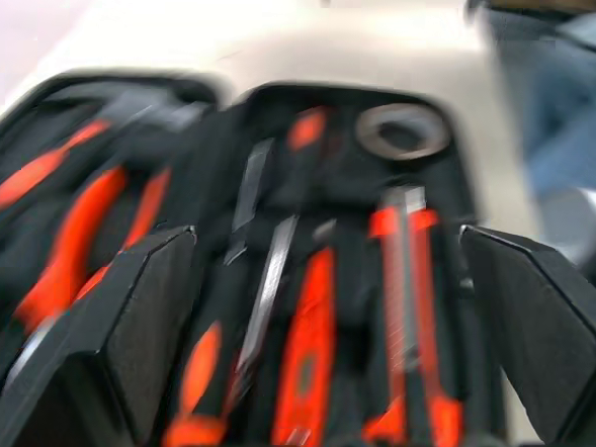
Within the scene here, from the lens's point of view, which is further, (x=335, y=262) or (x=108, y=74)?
(x=108, y=74)

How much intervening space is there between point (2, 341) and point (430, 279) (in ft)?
0.63

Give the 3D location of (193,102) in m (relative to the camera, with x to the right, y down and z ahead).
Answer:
(-0.070, -0.082, 0.269)

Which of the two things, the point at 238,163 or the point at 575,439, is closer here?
the point at 575,439

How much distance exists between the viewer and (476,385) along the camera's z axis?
6.23 inches

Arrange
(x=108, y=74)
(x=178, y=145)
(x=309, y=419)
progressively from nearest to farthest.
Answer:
(x=309, y=419) < (x=178, y=145) < (x=108, y=74)

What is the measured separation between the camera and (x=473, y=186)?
21.6 centimetres

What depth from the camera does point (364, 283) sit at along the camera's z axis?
0.18 m

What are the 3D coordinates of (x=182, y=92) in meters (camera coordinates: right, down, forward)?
(-0.079, -0.090, 0.272)

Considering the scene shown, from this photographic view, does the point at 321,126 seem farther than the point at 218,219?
Yes

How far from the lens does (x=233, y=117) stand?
24.4cm

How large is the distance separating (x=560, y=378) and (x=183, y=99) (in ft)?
0.86

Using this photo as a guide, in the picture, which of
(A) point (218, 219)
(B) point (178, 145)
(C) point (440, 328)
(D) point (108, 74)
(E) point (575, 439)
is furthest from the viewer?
(D) point (108, 74)

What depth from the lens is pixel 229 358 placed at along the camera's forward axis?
0.16 metres

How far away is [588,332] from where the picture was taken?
0.06m

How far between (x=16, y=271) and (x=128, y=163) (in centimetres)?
8.1

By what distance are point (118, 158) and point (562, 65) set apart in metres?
0.83

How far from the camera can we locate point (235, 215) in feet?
0.68

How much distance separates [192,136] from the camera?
241 mm

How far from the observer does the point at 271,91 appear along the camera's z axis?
0.27 metres

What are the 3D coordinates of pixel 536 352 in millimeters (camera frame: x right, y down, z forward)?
(44, 24, 73)

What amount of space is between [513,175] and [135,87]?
0.26 m

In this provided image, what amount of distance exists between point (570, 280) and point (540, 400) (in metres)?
0.02
